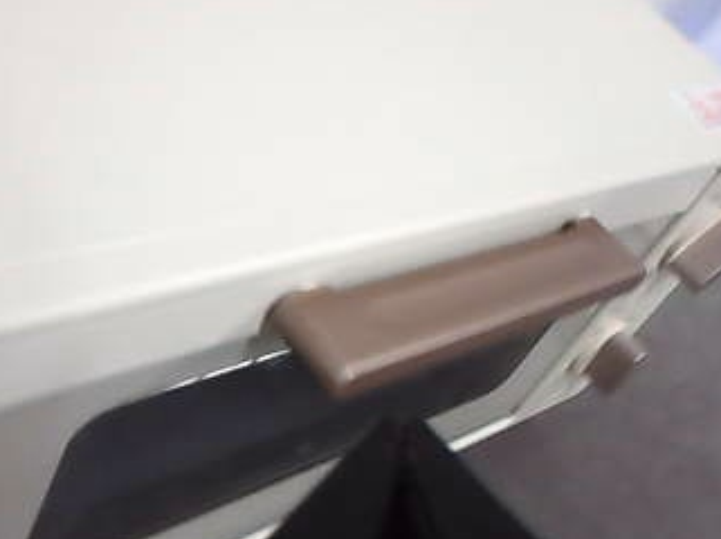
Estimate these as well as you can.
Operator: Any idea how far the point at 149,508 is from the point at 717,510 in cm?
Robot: Around 36.2 cm.
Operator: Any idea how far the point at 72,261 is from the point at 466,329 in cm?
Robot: Around 10.3 cm.
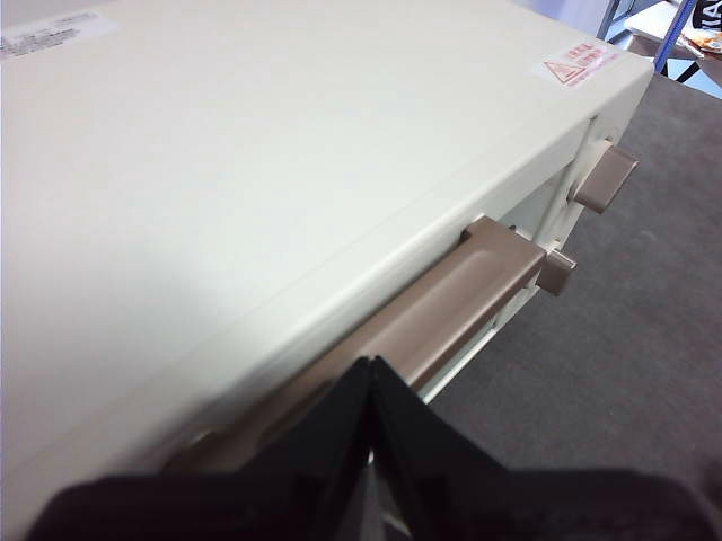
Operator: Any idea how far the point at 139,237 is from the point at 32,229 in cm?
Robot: Around 3.0 cm.
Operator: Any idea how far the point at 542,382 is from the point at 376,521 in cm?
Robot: Around 20.0 cm.
